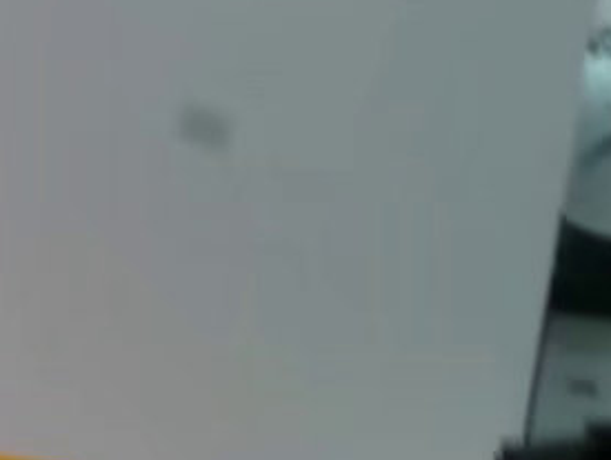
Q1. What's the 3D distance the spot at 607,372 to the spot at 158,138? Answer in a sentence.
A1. The Euclidean distance from the spot at 607,372 to the spot at 158,138 measures 1.822 m.

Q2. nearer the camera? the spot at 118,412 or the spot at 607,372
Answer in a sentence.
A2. Of the spot at 118,412 and the spot at 607,372, the lower depth value goes to the spot at 118,412.

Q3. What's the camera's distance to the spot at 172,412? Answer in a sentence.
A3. Relative to the camera, the spot at 172,412 sits at a depth of 0.778 m.

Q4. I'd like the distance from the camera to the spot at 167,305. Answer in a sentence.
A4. As far as I can tell, the spot at 167,305 is 0.776 m from the camera.

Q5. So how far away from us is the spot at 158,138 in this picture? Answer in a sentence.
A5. Seen from the camera, the spot at 158,138 lies at a depth of 0.772 m.

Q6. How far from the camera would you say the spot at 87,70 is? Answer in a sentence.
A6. Along the camera's viewing axis, the spot at 87,70 is 0.774 m out.

